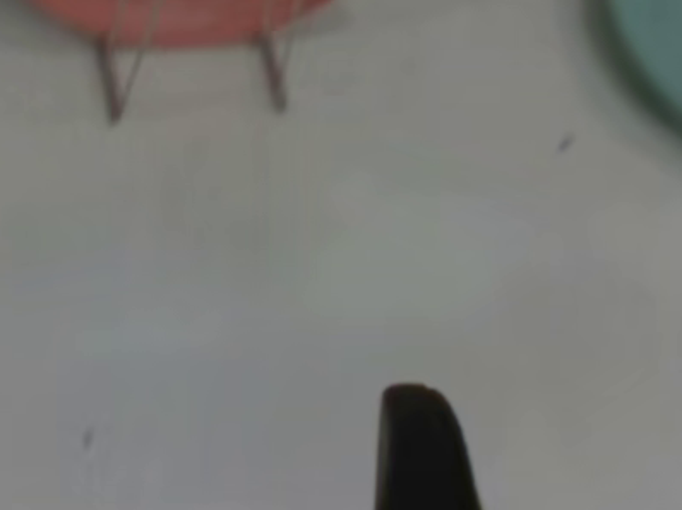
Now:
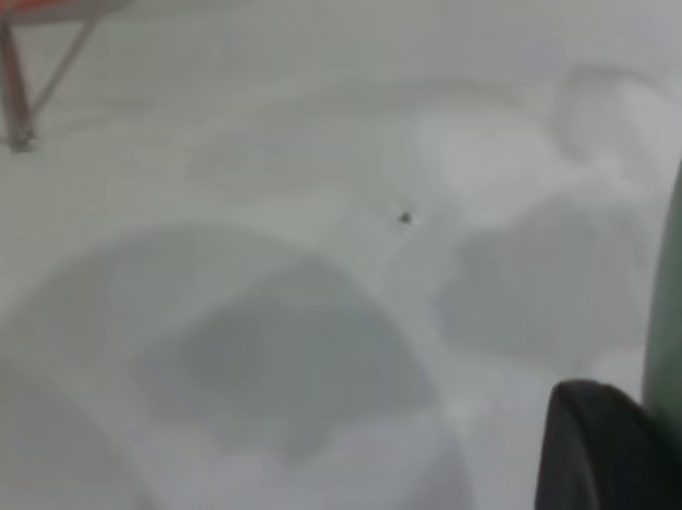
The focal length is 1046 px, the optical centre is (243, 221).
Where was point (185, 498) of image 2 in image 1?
[401, 313]
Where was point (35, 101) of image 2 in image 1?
[288, 83]
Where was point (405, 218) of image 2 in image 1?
[564, 142]
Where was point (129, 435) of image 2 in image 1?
[360, 273]
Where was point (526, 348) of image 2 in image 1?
[679, 230]
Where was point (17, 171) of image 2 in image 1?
[279, 123]
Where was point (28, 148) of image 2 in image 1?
[285, 109]
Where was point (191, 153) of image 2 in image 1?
[393, 107]
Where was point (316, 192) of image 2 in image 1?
[489, 128]
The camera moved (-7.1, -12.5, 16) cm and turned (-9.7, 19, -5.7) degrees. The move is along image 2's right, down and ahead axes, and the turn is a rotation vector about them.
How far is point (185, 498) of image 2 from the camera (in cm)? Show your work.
Match in image 1: (401, 313)
Lens distortion: small
Corrected for the turn = (401, 313) rotated by (9.7, -19, 5.7) degrees = (50, 132)
Shift in y = 132 - 498 = -366 px
Pixels from centre = 132 - 221 = -89 px
Depth = (focal length × move down - pixels from centre × move ahead) / shift = (1046 × (-12.5) - (-89) × 16) / (-366) = (-13075 - (-1424)) / (-366) = -11651 / (-366) = 31.8 cm
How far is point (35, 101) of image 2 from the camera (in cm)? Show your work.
Match in image 1: (288, 83)
Lens distortion: small
Corrected for the turn = (288, 83) rotated by (9.7, -19, 5.7) degrees = (-49, -127)
Shift in y = -127 - 101 = -228 px
Pixels from centre = -127 - 221 = -348 px
Depth = (focal length × move down - pixels from centre × move ahead) / shift = (1046 × (-12.5) - (-348) × 16) / (-228) = (-13075 - (-5568)) / (-228) = -7507 / (-228) = 32.9 cm
